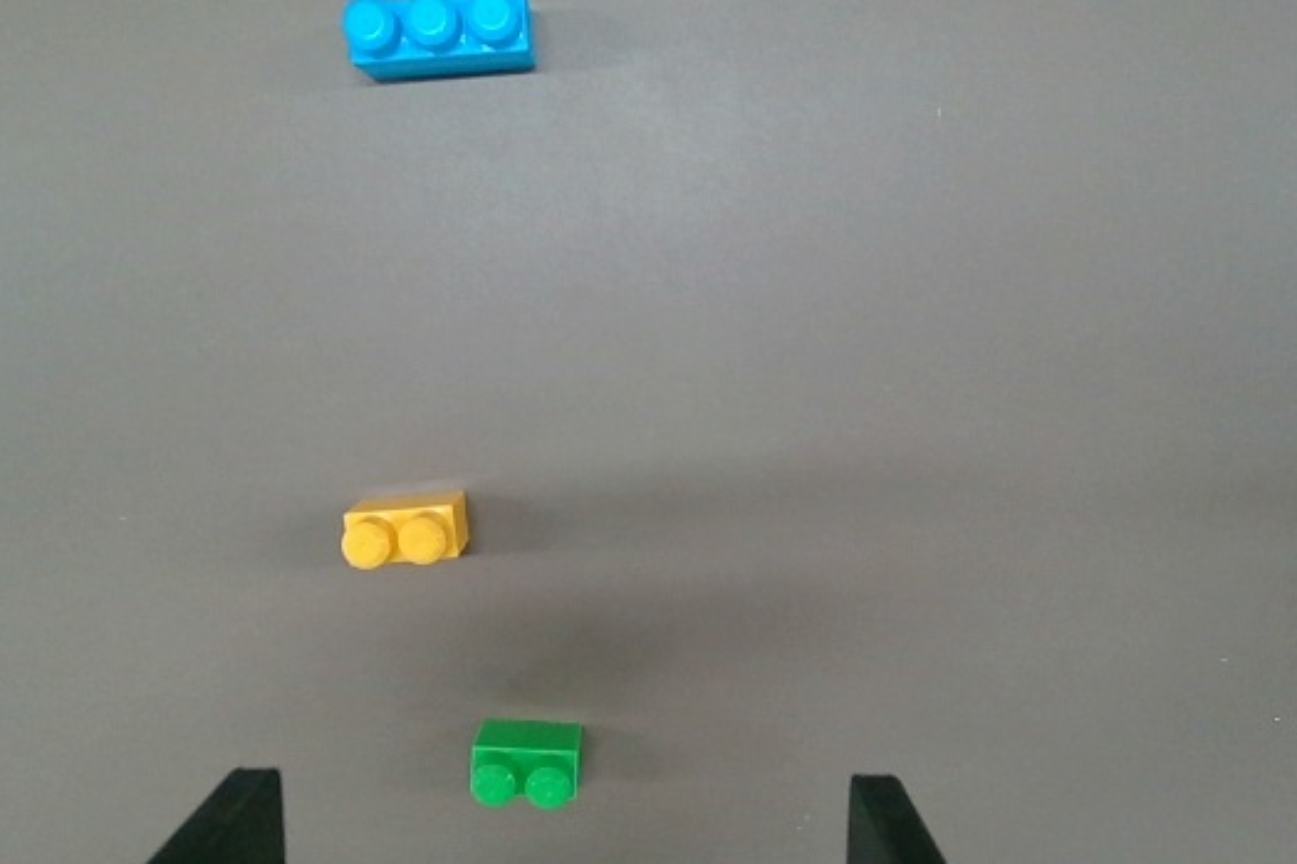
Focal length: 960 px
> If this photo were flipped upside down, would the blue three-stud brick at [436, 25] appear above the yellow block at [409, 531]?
no
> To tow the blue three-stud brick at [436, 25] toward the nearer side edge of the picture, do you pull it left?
yes
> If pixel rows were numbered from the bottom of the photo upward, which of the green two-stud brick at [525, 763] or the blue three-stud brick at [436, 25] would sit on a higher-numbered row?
the blue three-stud brick
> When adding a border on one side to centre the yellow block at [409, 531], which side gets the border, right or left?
left
